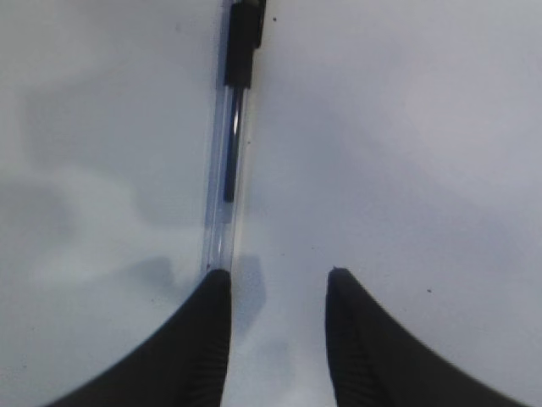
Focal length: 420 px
measured depth of the pen at (230, 170): 155mm
camera-to-pixel (455, 293) distance: 163mm
estimated depth of pixel (312, 52): 158mm
camera depth of pixel (119, 237): 154mm
